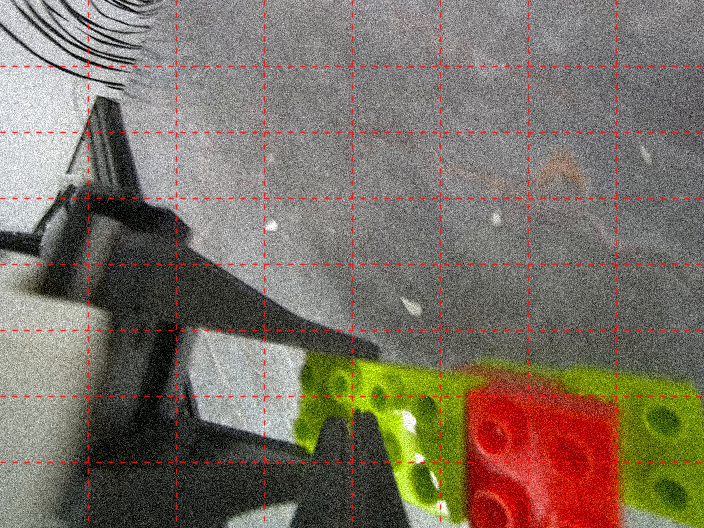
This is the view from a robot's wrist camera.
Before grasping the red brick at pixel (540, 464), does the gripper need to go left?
No.
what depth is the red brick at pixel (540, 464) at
Approximately 3.3 inches.
